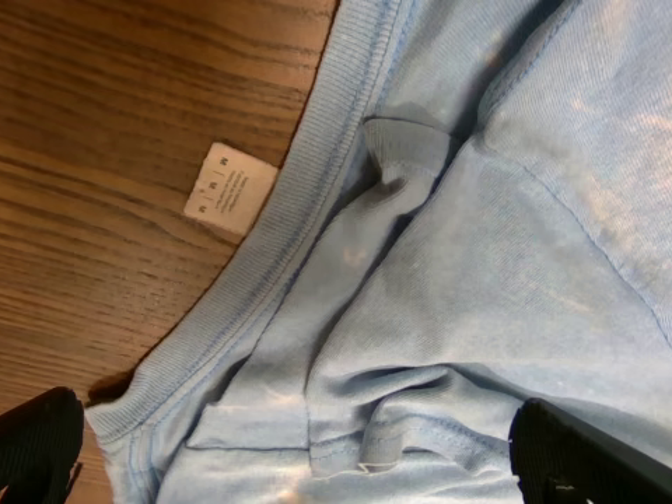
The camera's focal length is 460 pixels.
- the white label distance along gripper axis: 7.1 centimeters
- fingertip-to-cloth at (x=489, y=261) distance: 8.5 centimeters
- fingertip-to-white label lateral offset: 2.0 centimeters left
